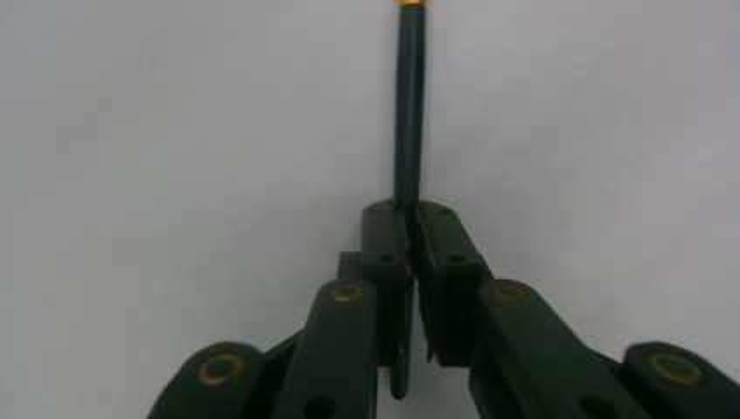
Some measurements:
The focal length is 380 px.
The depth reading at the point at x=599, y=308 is 115 millimetres.
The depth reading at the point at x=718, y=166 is 117 millimetres.
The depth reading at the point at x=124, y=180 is 105 millimetres.
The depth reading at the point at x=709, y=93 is 116 millimetres.
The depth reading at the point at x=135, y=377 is 106 millimetres.
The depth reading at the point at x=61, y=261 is 104 millimetres.
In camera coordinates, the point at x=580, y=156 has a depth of 114 millimetres.
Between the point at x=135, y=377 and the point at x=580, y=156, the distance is 145 millimetres.
